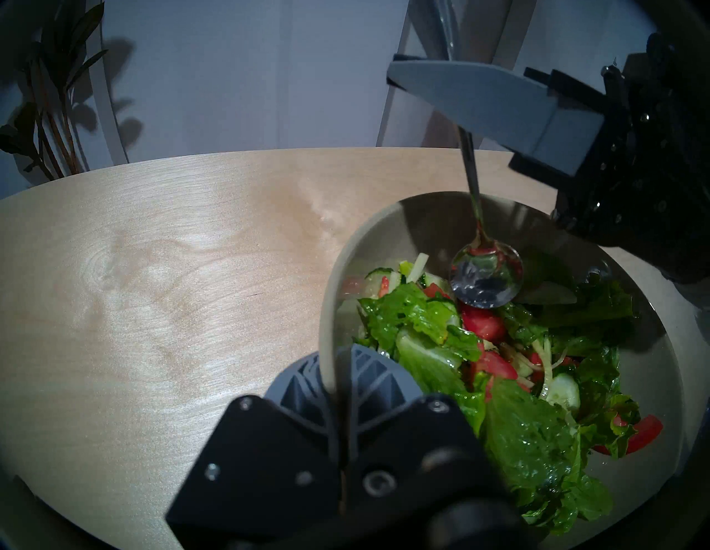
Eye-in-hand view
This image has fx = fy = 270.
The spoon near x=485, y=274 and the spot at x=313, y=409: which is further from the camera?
The spoon near x=485, y=274.
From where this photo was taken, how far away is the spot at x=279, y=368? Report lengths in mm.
177 mm.
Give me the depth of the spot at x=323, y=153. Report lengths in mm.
374 mm.
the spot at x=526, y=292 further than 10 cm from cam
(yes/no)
Yes.
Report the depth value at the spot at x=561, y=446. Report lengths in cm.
9.5 cm.
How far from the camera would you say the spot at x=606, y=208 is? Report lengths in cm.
9.8 cm.
